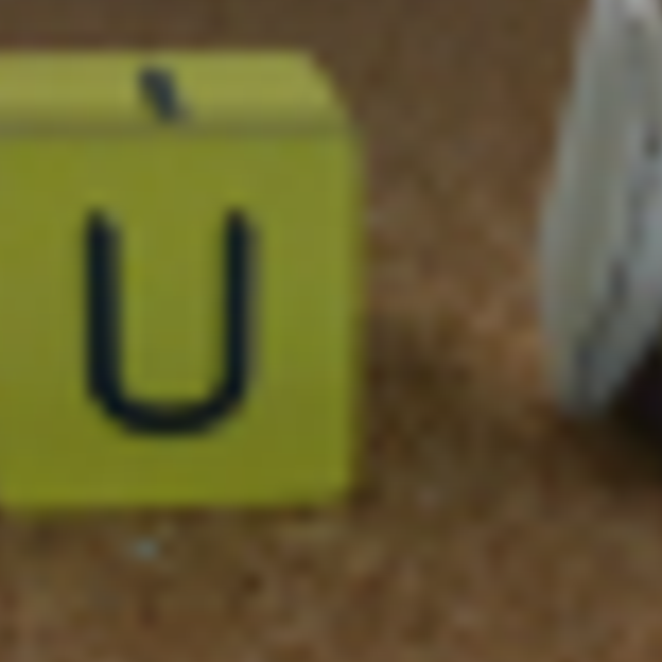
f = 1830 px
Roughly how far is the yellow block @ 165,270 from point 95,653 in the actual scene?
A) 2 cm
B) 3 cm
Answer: B
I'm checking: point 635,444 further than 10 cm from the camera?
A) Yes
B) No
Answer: A
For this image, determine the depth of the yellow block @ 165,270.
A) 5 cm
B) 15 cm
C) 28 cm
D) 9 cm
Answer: B
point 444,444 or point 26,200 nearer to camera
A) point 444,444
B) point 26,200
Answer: B
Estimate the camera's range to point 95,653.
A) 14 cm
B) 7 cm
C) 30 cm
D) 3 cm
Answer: A
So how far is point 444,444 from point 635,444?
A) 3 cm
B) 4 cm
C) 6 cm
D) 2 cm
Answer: D
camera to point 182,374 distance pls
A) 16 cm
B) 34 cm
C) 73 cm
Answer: A
